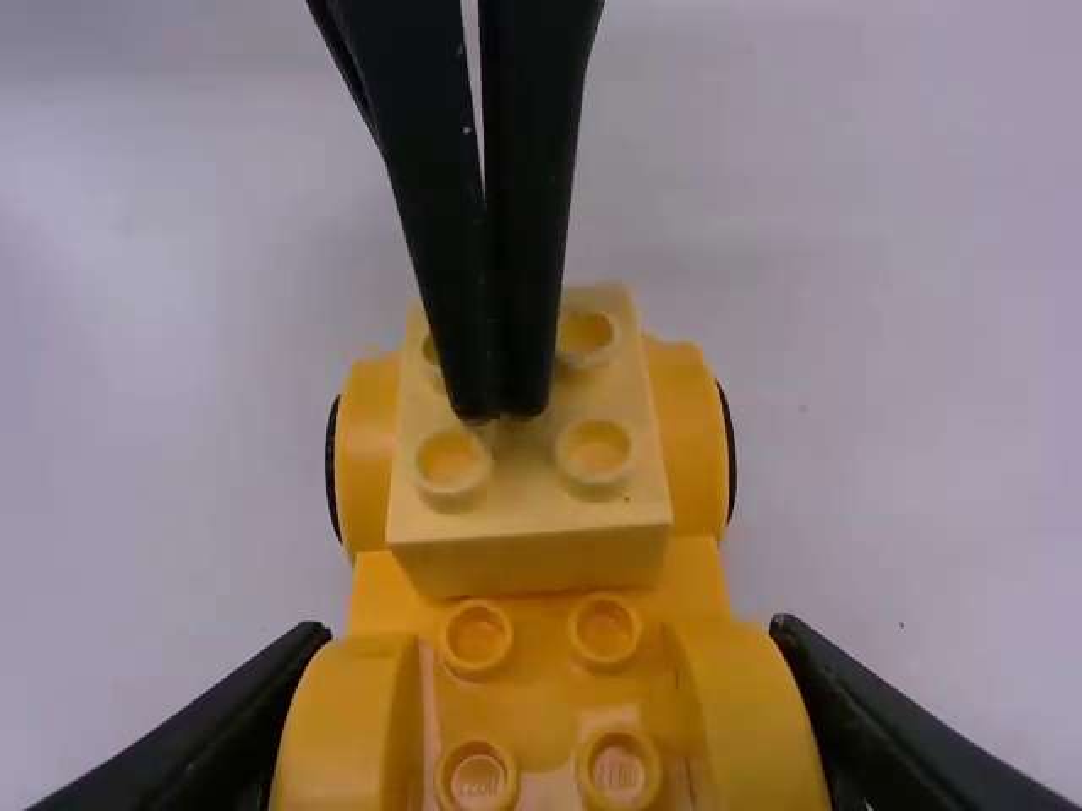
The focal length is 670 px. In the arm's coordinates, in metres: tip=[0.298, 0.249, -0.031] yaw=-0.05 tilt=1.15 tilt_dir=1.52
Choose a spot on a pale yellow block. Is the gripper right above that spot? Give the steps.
Pale yellow block: pixel (530, 561)
Going straight down, the gripper lands at: (547, 656)
Gap right in the picture ≈ -0.002 m
Gap up in the picture ≈ 0.005 m
Picture right, in the arm's axes = (cos(yaw), sin(yaw)) = (cos(-0.05), sin(-0.05)) = (0.999, -0.050)
Picture up, in the arm's axes = (-sin(yaw), cos(yaw)) = (0.050, 0.999)
Move = gap right × picture right + gap up × picture up = -0.002 × (0.999, -0.050) + 0.005 × (0.050, 0.999) = (-0.002, 0.005) m
Goal = tip + move = (0.298, 0.249) + (-0.002, 0.005) = (0.296, 0.254) m
Length of the move = √((-0.002)² + 0.005²) = 0.005 m
Lined up (within 0.02 m)? 0.005 < 0.02, so yes
